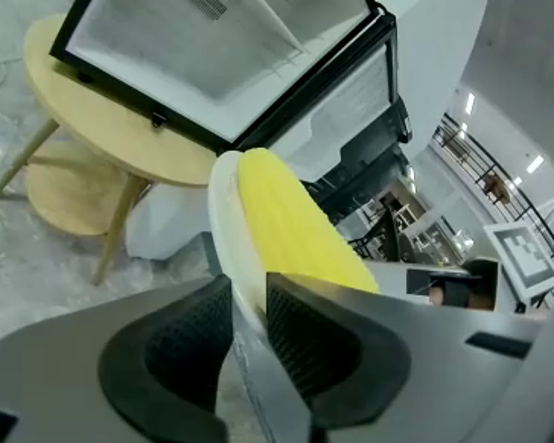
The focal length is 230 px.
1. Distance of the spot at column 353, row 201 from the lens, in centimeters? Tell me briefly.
Looks like 199.3 centimetres.
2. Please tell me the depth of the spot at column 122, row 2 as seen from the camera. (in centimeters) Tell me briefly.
26.9 centimetres from the camera.
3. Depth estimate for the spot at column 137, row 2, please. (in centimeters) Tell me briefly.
Close to 28.5 centimetres.
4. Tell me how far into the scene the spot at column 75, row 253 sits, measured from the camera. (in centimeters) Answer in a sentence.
It's about 70.4 centimetres away.
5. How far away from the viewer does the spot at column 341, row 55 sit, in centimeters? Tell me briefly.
Roughly 38.0 centimetres.
